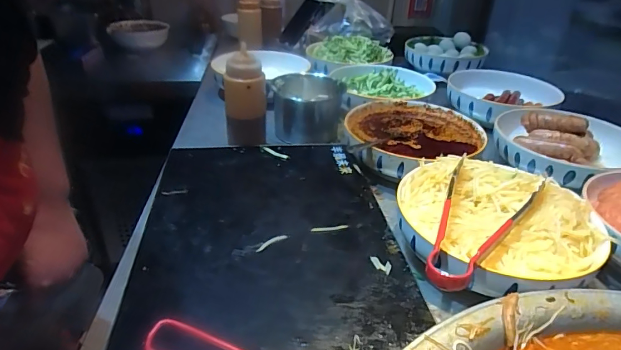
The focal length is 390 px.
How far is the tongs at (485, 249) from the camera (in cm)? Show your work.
Edge pixels: (465, 156), (428, 279)
True size: about 13.4 cm
Size in the image = sqrt((465 - 428)^2 + (279 - 156)^2) = 128 px
Depth = focal length * true size / size in the image = 390 * 13.4 / 128 = 40.8 cm
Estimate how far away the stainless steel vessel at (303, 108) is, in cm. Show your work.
Edge pixels: (270, 88), (345, 88)
True size: about 14.2 cm
Size in the image = 345 - 270 = 75 px
Depth = focal length * true size / size in the image = 390 * 14.2 / 75 = 73.8 cm
